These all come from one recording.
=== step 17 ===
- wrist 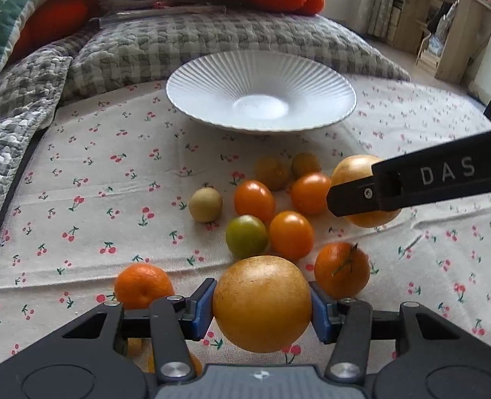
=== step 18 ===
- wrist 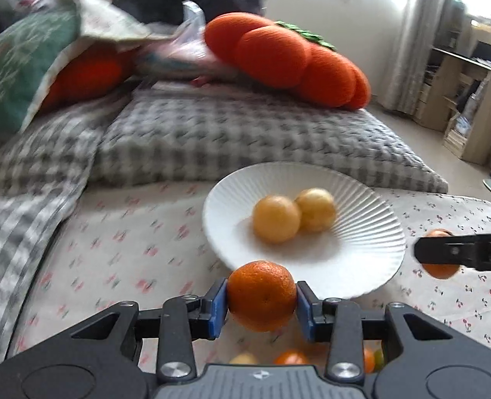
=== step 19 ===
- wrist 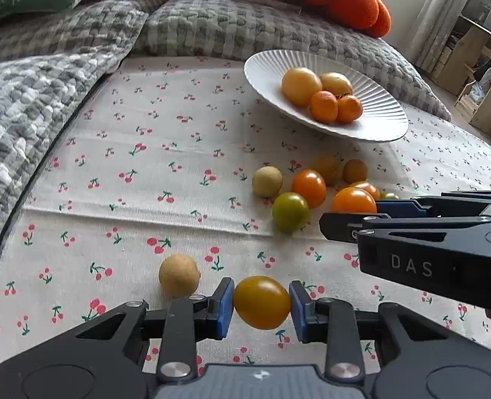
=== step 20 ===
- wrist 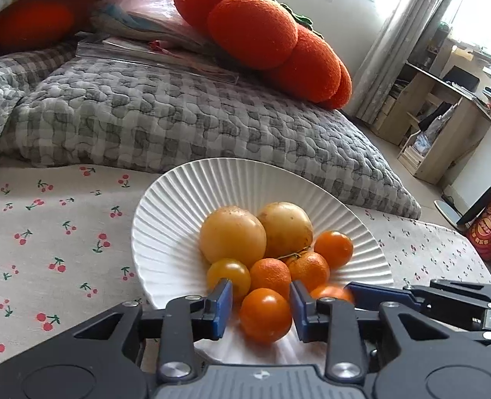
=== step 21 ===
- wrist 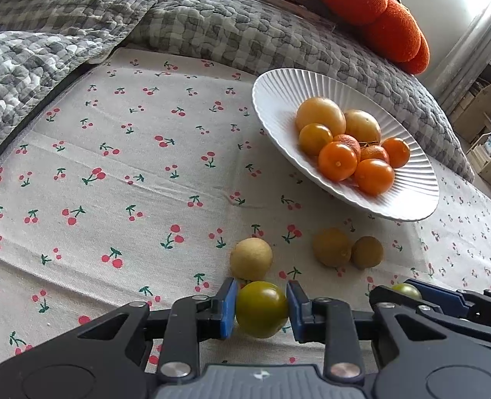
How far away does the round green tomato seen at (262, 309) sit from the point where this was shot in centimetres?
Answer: 13.1 cm, roughly.
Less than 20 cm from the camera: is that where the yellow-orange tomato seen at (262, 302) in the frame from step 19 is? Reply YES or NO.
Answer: YES.
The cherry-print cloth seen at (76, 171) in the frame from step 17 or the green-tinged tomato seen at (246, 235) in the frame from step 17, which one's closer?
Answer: I'd say the green-tinged tomato.
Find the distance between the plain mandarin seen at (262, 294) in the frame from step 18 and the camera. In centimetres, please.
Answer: I'd say 12.9 cm.
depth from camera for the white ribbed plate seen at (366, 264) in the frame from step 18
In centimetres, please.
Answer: I'd estimate 25.7 cm.
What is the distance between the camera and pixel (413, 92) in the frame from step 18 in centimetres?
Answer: Looks like 194.1 cm.
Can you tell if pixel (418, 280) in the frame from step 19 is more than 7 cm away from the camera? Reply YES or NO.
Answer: YES.
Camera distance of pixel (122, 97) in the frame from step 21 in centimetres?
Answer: It's 25.0 cm away.
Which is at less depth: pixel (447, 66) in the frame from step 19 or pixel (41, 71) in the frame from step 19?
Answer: Pixel (41, 71) in the frame from step 19.
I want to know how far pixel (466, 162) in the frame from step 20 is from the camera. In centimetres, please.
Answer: Pixel (466, 162) in the frame from step 20 sits about 160.7 cm away.
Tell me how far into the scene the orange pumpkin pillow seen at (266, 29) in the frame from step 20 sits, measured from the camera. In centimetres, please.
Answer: Somewhere near 33.7 cm.
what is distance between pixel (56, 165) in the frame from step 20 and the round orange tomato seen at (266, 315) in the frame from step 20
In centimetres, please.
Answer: I'd say 24.6 cm.
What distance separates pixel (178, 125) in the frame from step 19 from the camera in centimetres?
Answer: Its depth is about 29.0 cm.
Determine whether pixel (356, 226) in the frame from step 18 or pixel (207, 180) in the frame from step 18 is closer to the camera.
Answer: Pixel (356, 226) in the frame from step 18, I think.
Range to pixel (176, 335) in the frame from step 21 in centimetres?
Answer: 7.4 cm.
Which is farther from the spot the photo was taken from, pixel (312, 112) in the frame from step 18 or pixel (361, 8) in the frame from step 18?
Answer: Pixel (361, 8) in the frame from step 18 is deeper.
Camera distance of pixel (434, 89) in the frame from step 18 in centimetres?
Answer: Roughly 183.8 cm.
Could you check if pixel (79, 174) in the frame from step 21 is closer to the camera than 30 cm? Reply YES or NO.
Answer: YES.
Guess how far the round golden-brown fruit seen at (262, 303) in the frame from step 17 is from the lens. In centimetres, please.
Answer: Depth: 11.7 cm.
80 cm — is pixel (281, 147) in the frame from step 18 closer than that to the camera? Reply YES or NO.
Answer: YES.
